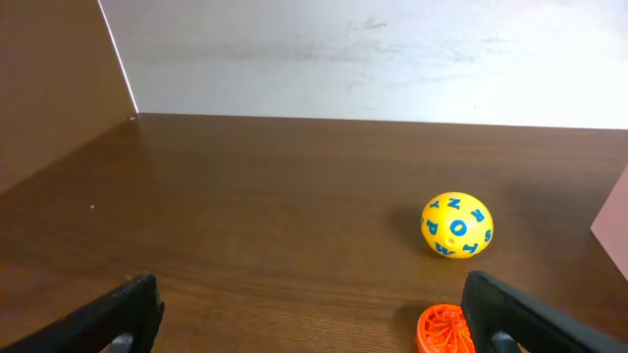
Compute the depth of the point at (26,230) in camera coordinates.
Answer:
about 39.0 centimeters
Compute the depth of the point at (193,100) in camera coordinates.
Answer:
about 67.2 centimeters
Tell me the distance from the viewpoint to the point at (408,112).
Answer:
about 59.6 centimeters
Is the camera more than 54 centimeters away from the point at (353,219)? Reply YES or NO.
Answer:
NO
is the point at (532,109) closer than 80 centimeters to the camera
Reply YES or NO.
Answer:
YES
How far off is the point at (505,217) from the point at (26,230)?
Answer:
about 58.2 centimeters
